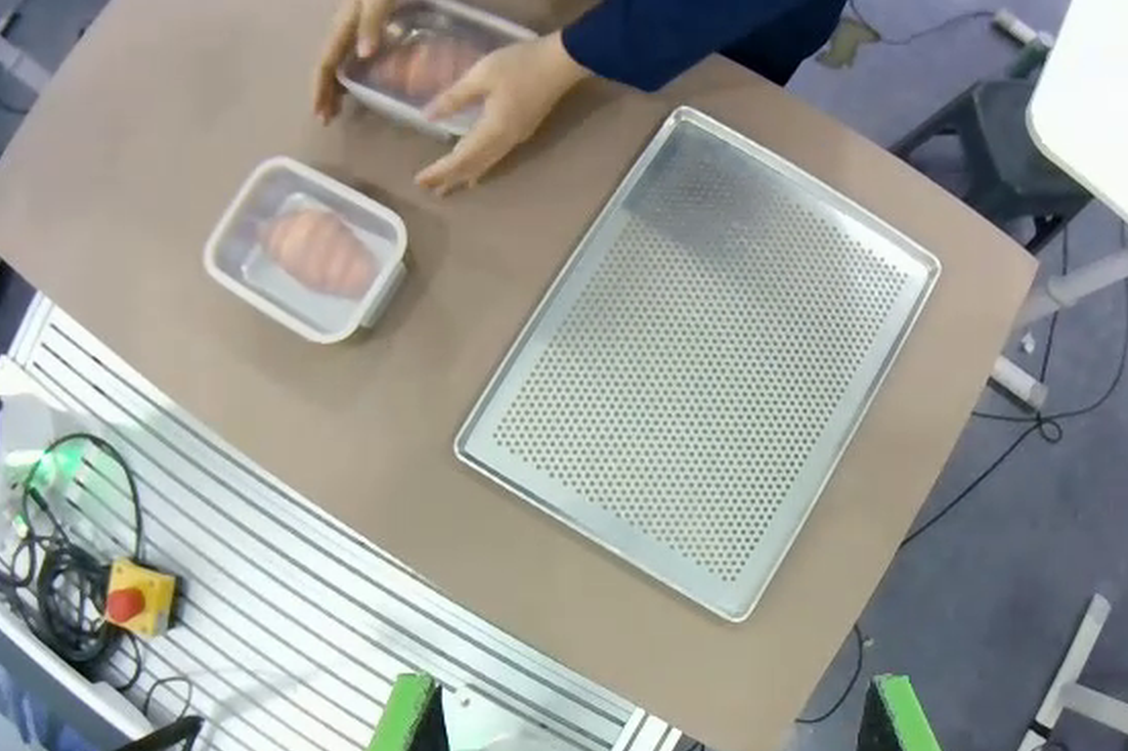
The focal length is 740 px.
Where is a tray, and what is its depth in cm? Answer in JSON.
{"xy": [701, 359], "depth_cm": 66.9}
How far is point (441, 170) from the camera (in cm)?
59.7
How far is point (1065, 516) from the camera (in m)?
1.606
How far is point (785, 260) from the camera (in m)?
0.677
